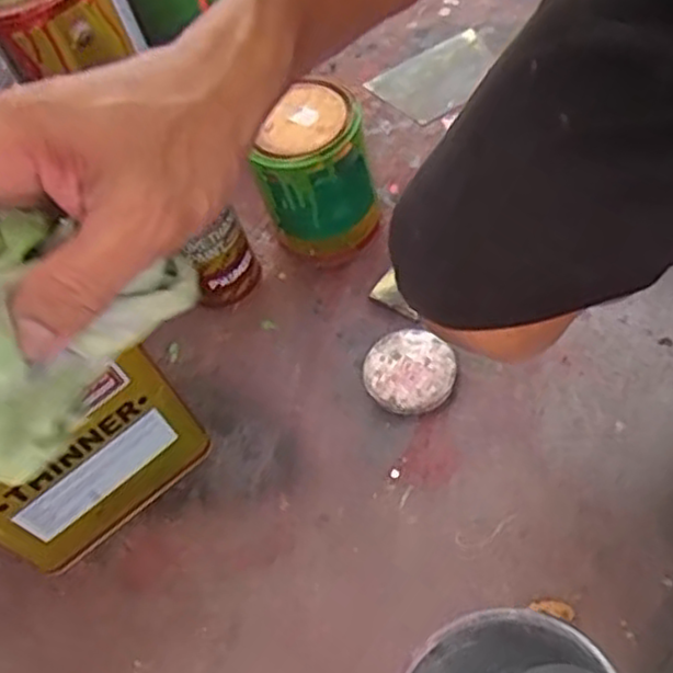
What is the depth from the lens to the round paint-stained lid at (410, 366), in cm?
66.3
